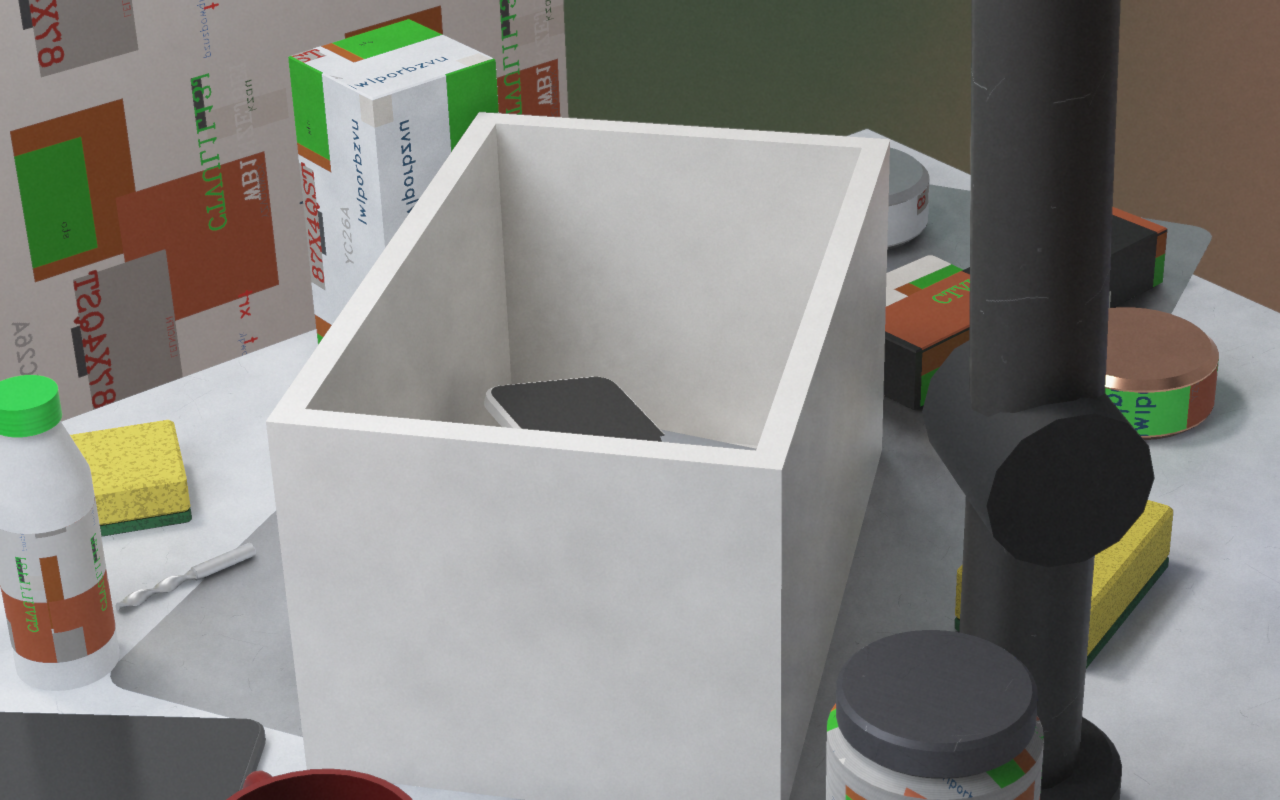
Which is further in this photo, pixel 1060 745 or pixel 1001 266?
pixel 1060 745

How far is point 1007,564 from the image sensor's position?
907 mm

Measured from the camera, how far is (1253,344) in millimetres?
1332

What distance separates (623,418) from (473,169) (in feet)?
0.450

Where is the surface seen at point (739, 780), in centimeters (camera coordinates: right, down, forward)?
(4.0, 15.1, 98.5)

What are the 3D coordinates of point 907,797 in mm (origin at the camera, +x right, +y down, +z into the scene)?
(90, 134, 836)

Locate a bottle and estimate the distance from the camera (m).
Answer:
(50, 545), 1.052 m

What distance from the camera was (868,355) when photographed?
45.34 inches

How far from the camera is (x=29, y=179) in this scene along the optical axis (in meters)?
1.620

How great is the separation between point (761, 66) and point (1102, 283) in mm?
3298

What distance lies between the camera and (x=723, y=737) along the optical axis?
3.203ft

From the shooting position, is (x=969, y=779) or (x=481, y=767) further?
(x=481, y=767)

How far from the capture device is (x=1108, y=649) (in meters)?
1.095

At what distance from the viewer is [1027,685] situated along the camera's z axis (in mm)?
855

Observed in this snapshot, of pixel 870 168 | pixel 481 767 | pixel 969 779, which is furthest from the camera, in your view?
pixel 870 168

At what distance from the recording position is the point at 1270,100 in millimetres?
3939

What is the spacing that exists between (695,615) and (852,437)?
195 mm

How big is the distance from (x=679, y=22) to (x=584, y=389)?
10.531ft
